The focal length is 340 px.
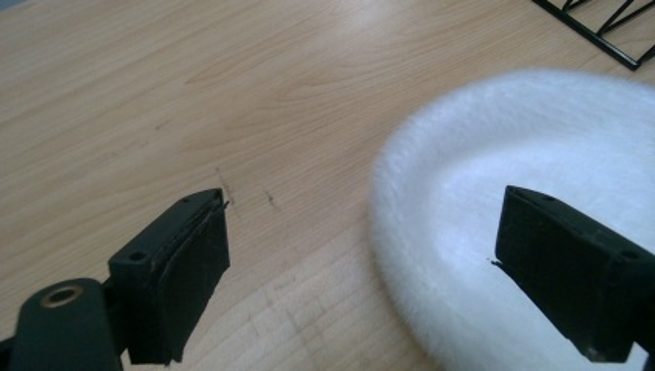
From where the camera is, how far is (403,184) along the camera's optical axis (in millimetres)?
149

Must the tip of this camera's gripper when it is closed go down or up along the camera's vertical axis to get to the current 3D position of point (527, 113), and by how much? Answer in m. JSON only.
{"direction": "up", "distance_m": 0.044}

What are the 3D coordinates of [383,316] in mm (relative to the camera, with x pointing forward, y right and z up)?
(170, 28, -66)

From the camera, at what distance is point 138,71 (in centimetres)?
25.3

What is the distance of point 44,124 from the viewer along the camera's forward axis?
0.24 meters

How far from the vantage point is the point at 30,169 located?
0.22 meters

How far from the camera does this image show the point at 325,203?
0.20 m

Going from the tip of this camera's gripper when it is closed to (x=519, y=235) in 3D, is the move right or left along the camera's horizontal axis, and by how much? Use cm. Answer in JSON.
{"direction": "right", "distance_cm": 4.1}

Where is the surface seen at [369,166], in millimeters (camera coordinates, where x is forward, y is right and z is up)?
(206, 26, 12)

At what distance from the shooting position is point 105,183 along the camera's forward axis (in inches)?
8.40

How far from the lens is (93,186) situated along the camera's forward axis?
0.21 m

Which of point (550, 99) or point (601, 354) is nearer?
point (601, 354)

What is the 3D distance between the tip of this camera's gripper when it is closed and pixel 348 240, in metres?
0.08

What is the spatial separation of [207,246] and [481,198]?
136 millimetres

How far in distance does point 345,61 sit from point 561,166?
15.3 centimetres

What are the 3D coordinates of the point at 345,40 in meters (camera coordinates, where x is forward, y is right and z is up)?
(0.252, 0.013, 0.109)

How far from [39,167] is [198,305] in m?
0.22

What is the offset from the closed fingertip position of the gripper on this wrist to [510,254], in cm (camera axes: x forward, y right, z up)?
(-2.2, 4.1, -1.1)

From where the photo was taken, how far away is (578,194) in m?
0.17

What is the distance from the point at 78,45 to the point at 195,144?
152 mm

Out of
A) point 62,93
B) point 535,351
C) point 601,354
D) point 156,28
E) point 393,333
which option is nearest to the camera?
point 601,354

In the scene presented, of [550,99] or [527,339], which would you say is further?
[550,99]

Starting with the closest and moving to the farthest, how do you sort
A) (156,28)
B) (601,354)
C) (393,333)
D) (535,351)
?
(601,354), (535,351), (393,333), (156,28)

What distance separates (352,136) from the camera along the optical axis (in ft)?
0.71

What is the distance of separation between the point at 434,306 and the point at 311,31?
0.708ft

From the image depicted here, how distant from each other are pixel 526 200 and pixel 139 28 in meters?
0.31
